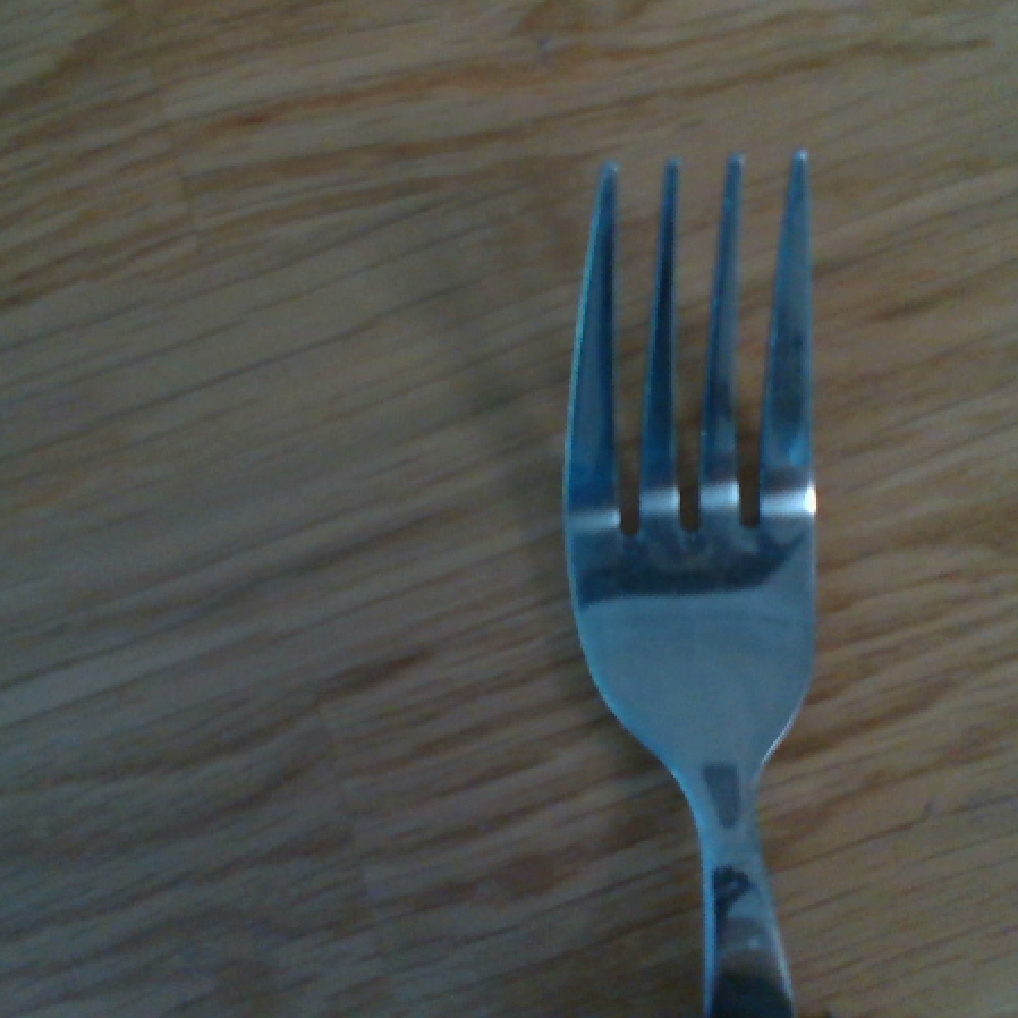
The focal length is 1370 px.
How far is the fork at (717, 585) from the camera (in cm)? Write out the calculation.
Real span ≈ 2.7 cm
Edges: (569, 589), (813, 584)
Apparent span = sqrt((813 - 569)^2 + (589 - 584)^2) = 244 px
Distance from the camera = focal length * real span / apparent span = 1370 * 2.7 / 244 = 15.2 cm
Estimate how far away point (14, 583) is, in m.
0.160
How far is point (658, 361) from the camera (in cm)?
15.7
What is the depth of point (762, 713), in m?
0.150
